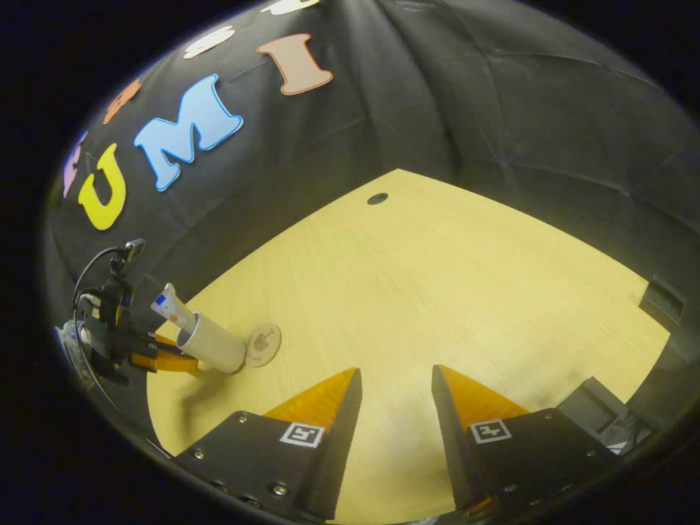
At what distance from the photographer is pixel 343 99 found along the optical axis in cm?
54.6

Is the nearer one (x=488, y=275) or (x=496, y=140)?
(x=488, y=275)

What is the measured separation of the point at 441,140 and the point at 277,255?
2.163 feet

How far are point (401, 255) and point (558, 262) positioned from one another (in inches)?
9.45

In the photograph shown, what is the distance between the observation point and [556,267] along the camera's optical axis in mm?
207

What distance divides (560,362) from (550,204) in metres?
0.49

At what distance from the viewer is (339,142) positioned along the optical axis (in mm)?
625

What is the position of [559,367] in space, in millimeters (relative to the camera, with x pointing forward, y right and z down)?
(131, 193, 116)

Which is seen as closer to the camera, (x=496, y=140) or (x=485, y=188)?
(x=496, y=140)

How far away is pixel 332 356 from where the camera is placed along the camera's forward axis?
0.28 metres

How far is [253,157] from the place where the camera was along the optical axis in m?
0.57

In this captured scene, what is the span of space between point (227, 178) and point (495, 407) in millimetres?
756

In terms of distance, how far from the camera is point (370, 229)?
47.5 cm

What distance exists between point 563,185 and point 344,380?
1.979 feet

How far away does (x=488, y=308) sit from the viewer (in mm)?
226

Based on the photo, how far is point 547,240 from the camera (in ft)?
0.80

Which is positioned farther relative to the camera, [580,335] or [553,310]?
[553,310]

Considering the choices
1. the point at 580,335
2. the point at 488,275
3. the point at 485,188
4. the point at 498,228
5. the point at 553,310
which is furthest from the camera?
the point at 485,188

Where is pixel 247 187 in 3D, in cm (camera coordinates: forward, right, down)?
(61.5, -31.4, -24.7)

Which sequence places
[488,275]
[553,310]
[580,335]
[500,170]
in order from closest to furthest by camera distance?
[580,335] < [553,310] < [488,275] < [500,170]

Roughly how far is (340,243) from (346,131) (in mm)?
425

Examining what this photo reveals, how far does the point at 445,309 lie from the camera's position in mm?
255

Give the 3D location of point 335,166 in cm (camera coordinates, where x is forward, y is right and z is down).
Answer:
(66.6, -5.5, -33.3)
